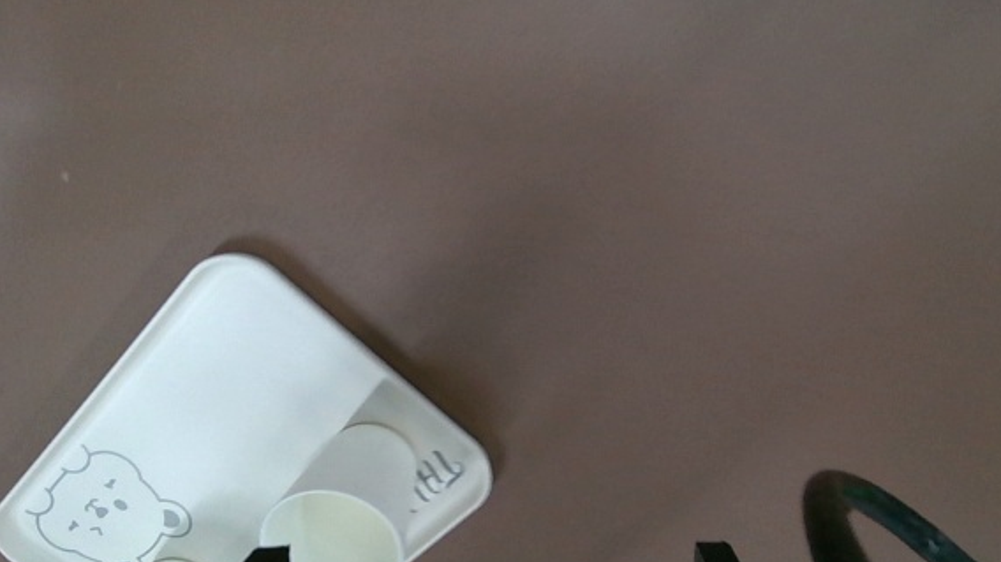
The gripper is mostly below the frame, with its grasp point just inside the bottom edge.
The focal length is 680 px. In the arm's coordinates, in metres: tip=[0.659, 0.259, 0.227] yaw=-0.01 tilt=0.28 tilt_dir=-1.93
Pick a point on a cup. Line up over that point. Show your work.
Cup: pixel (341, 518)
Going straight down, the gripper lands at: (553, 260)
Gap right in the picture ≈ -0.110 m
Gap up in the picture ≈ -0.126 m
Picture right, in the arm's axes = (cos(yaw), sin(yaw)) = (cos(-0.01), sin(-0.01)) = (1.000, -0.010)
Picture up, in the arm's axes = (-sin(yaw), cos(yaw)) = (0.010, 1.000)
Move = gap right × picture right + gap up × picture up = -0.110 × (1.000, -0.010) + (-0.126) × (0.010, 1.000) = (-0.111, -0.125) m
Target = tip + move = (0.659, 0.259) + (-0.111, -0.125) = (0.548, 0.134) m
Length of the move = √((-0.111)² + (-0.125)²) = 0.167 m
Already lined up (within 0.02 m)? 0.167 ≥ 0.02, so no
